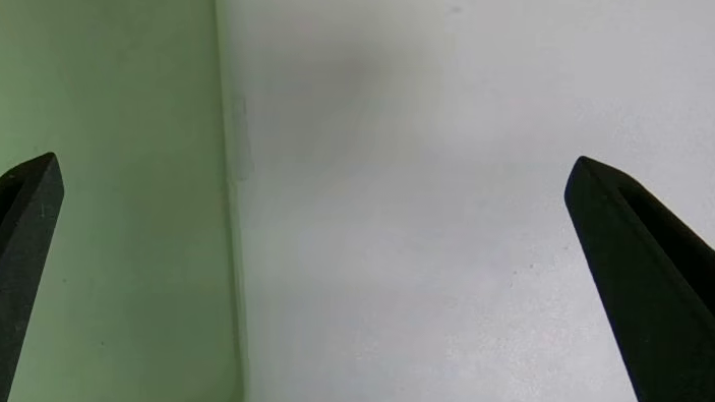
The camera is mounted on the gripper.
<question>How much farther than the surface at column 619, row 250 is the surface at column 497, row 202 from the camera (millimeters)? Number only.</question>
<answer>139</answer>
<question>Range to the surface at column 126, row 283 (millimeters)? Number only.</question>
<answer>246</answer>
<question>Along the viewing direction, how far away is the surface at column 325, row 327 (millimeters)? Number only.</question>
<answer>250</answer>
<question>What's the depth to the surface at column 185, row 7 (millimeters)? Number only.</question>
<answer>233</answer>
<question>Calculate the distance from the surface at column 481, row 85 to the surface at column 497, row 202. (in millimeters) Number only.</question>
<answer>41</answer>
